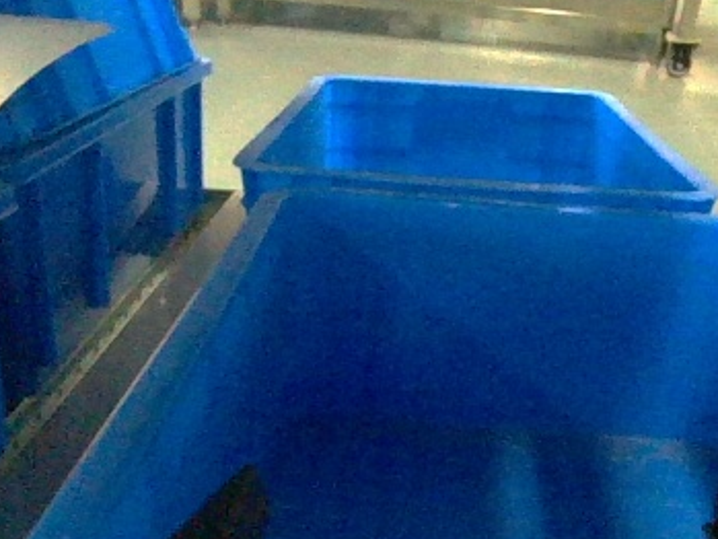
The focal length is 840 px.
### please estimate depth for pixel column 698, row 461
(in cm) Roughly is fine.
50

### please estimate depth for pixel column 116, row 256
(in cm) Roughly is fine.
72

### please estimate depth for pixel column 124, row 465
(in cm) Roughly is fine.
24

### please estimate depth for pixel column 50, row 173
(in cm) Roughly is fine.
57

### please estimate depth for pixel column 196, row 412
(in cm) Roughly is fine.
30

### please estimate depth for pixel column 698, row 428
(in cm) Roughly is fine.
51

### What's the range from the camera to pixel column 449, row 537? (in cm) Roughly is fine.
44

